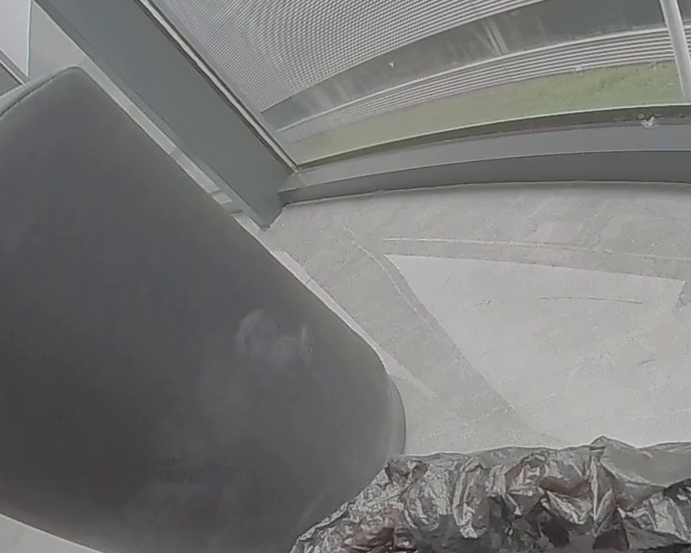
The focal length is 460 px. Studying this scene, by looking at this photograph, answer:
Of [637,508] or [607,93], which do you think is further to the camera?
[607,93]

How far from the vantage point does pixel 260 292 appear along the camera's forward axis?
35.8 centimetres

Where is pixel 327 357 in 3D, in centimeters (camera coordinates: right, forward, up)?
(-1.6, 37.9, -6.5)

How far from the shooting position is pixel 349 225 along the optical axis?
87.4 cm

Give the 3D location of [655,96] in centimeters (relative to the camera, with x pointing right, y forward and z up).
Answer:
(34.0, 45.2, 23.2)

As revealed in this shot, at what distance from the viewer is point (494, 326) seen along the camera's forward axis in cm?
47.3

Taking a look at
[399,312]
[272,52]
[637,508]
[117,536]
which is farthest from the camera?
[272,52]

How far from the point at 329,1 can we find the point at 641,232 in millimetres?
567

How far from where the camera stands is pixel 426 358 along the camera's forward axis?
1.678ft

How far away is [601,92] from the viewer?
50.3 centimetres

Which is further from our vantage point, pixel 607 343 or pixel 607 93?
pixel 607 93

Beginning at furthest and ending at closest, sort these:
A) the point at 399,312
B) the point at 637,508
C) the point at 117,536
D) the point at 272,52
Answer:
the point at 272,52 > the point at 399,312 > the point at 117,536 > the point at 637,508

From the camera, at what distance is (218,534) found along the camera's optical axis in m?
0.329

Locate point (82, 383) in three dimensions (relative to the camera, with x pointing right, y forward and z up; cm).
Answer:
(-15.7, 26.0, -5.4)

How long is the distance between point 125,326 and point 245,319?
0.284 ft

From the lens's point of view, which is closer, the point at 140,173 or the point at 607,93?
the point at 140,173

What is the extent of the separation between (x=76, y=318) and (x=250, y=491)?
0.171 meters

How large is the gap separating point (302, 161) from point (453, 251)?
0.614m

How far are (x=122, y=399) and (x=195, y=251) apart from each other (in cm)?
10.8

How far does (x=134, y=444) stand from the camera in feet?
0.919

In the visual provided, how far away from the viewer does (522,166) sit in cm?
58.9

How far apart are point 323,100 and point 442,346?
588 mm

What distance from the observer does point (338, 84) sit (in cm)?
83.1
